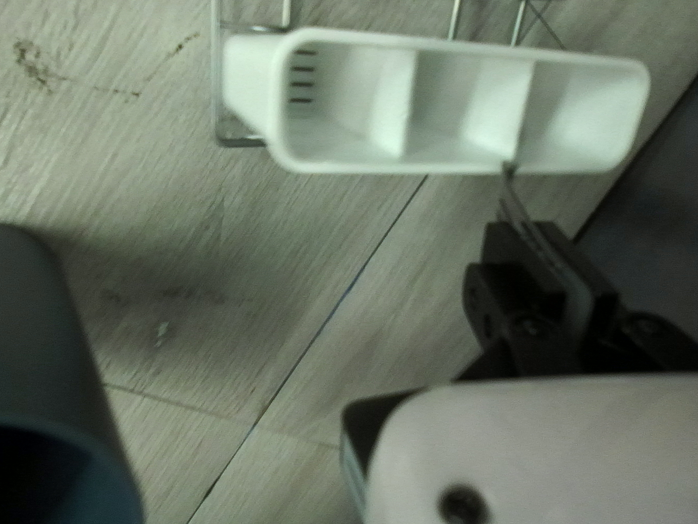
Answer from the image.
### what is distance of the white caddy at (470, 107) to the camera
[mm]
Close to 203 millimeters.

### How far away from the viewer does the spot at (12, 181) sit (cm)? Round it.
Roughly 22 centimeters.

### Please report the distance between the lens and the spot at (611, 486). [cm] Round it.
Its depth is about 7 centimeters.

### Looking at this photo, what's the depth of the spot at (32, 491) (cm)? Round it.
Its depth is about 18 centimeters.

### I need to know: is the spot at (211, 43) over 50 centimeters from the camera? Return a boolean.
false

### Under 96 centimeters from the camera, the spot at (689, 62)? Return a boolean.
true

